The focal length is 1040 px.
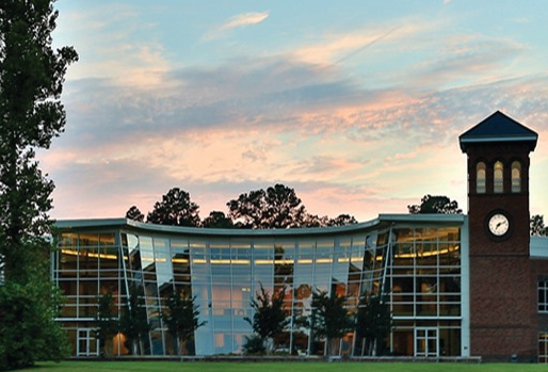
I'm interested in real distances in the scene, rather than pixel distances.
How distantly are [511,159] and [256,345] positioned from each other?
23571mm

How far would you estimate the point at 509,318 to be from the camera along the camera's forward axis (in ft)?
252

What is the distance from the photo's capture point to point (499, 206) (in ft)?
255

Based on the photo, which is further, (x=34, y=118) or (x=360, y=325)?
(x=360, y=325)

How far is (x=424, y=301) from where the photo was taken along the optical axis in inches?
3102

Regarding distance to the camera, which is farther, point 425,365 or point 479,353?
point 479,353

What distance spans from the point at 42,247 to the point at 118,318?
21839mm

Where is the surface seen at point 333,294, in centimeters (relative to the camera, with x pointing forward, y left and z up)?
(7687, -441, -810)

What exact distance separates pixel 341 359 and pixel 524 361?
1451 centimetres

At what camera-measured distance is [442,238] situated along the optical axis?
7887cm

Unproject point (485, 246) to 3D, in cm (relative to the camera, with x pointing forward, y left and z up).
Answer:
(7784, -1592, -458)

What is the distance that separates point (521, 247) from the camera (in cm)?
7772

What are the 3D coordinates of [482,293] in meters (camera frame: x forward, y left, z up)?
(77.34, -15.61, -8.07)

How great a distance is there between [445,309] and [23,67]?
1522 inches

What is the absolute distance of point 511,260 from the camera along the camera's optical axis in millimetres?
77604

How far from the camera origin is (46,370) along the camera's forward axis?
51.1 metres

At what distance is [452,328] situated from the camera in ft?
257

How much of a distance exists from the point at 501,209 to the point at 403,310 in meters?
10.7

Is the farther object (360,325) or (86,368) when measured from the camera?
(360,325)

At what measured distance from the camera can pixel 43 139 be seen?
56.4m

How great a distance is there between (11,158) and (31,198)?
9.51ft
